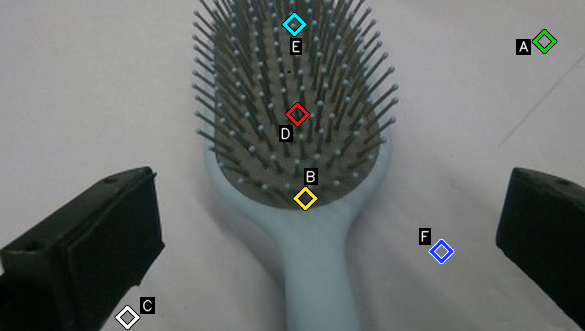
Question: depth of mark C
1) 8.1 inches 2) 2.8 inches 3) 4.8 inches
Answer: 3

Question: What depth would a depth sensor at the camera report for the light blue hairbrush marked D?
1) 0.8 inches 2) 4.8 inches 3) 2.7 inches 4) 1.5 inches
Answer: 2

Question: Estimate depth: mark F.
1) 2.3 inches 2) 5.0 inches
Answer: 2

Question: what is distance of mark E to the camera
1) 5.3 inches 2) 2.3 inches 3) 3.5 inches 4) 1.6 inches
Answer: 1

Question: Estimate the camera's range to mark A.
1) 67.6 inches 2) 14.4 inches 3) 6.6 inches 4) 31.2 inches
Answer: 3

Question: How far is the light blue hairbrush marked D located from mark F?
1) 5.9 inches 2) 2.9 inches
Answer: 2

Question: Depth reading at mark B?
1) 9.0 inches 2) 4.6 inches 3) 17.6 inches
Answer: 2

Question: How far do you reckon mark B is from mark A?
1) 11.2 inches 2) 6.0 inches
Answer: 2

